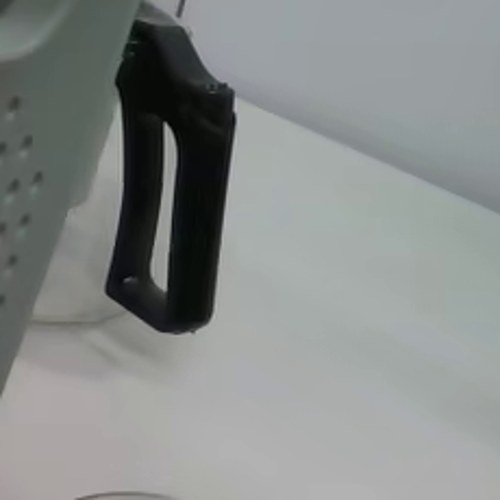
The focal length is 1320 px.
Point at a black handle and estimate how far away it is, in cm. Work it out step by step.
Pixel: (166, 88)
Edge pixels: (164, 331), (180, 27)
Apparent size = sqrt((180 - 164)^2 + (331 - 27)^2) = 304 px
True size: about 11.0 cm
Distance from the camera = focal length * true size / apparent size = 1320 * 11.0 / 304 = 47.8 cm
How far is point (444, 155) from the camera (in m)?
0.900
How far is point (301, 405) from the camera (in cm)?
50.1
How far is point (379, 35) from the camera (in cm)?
89.9
